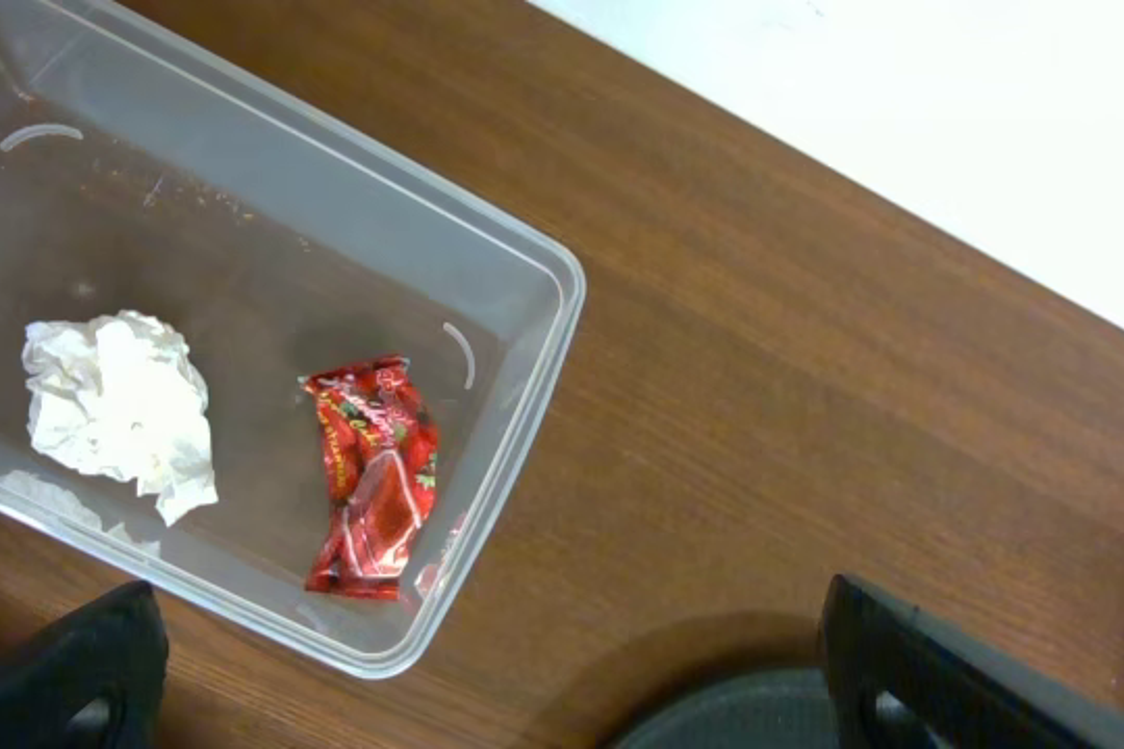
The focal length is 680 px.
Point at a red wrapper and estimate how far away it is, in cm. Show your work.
Pixel: (377, 427)
Edge pixels: (371, 363), (373, 598)
Apparent size = sqrt((373 - 371)^2 + (598 - 363)^2) = 235 px
Real size ≈ 10.9 cm
Distance from the camera = focal length * real size / apparent size = 680 * 10.9 / 235 = 31.5 cm
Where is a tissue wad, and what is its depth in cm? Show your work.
Pixel: (117, 423)
Edge pixels: (29, 429), (203, 412)
Apparent size = sqrt((203 - 29)^2 + (429 - 412)^2) = 175 px
Real size ≈ 8.1 cm
Distance from the camera = focal length * real size / apparent size = 680 * 8.1 / 175 = 31.5 cm
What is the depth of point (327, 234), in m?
0.36
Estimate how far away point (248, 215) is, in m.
0.36
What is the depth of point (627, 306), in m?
0.40
